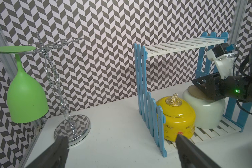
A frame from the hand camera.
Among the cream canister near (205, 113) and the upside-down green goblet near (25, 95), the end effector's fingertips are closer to the upside-down green goblet.
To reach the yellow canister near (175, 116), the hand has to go right.
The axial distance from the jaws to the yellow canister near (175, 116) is 18.7 cm.
